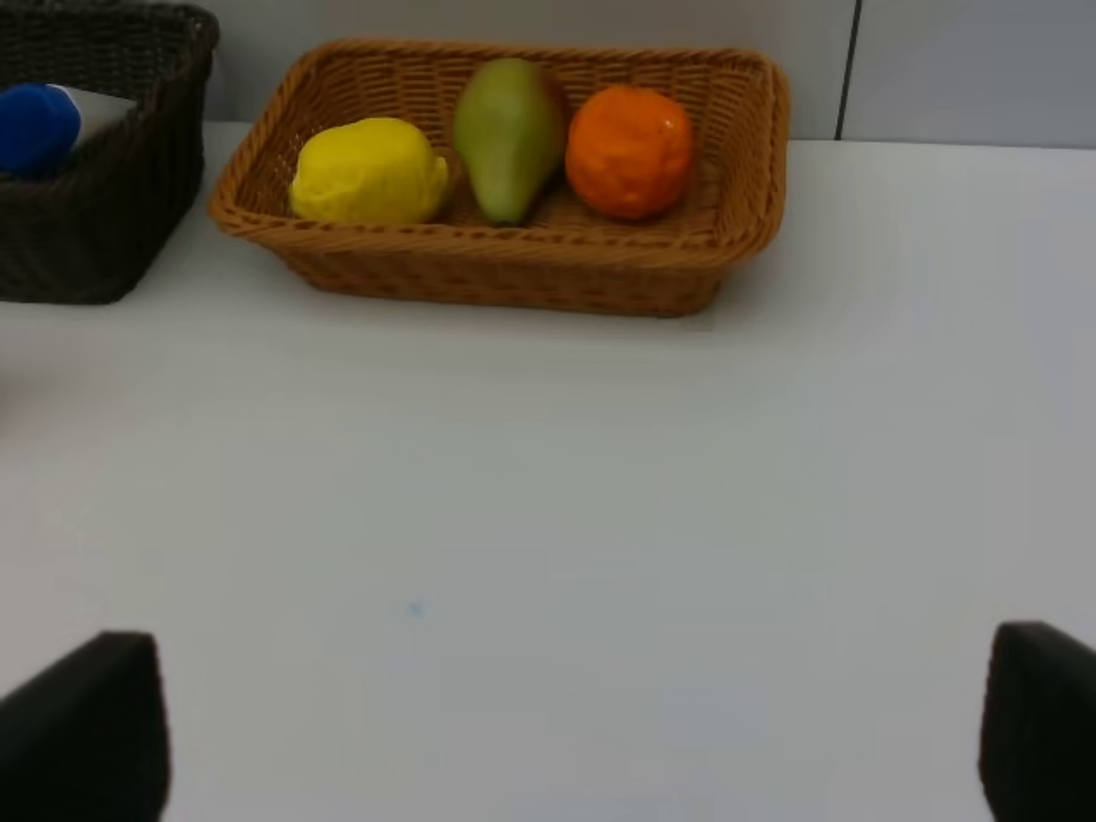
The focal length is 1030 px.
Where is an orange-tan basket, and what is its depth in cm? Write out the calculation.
Position in the image: (497, 268)
Opposite edges: (224, 171), (785, 185)
Apparent span = √((785 - 224)² + (185 - 171)²) = 561 px
Physical span ≈ 30.0 cm
Depth = focal length × physical span / apparent span = 1030 × 30.0 / 561 = 55.1 cm
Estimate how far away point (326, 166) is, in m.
0.558
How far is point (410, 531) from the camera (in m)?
0.477
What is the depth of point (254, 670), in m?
0.433
